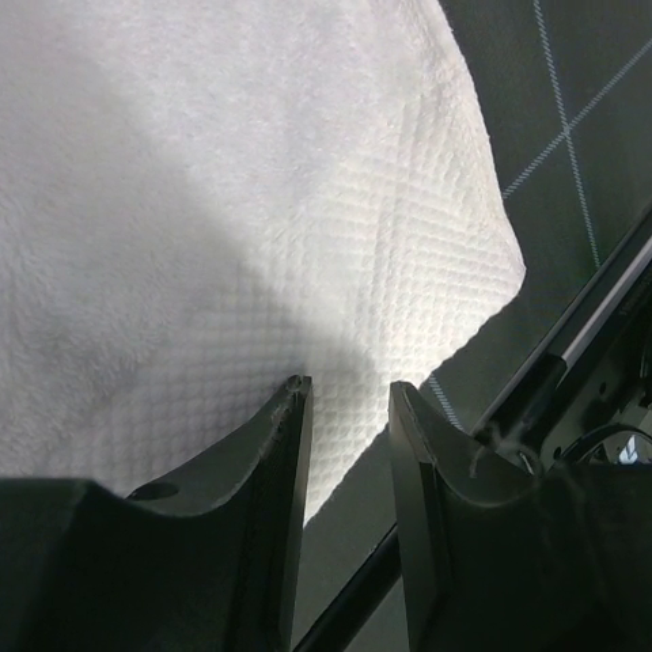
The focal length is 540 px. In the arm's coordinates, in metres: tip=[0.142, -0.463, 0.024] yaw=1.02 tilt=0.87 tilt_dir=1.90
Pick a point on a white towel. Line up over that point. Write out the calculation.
White towel: pixel (193, 203)
Spot straight below the gripper: (333, 387)
Offset right in the picture ≈ -0.037 m
Offset up in the picture ≈ 0.052 m
Picture right, in the arm's axes = (cos(yaw), sin(yaw)) = (cos(1.02), sin(1.02)) = (0.523, 0.852)
Picture up, in the arm's axes = (-sin(yaw), cos(yaw)) = (-0.852, 0.523)
Move = offset right × picture right + offset up × picture up = -0.037 × (0.523, 0.852) + 0.052 × (-0.852, 0.523) = (-0.064, -0.004) m
Goal = tip + move = (0.142, -0.463) + (-0.064, -0.004) = (0.078, -0.467) m
Distance to move = √((-0.064)² + (-0.004)²) = 0.064 m
Lined up before moving (within 0.02 m)? 0.064 ≥ 0.02, so no
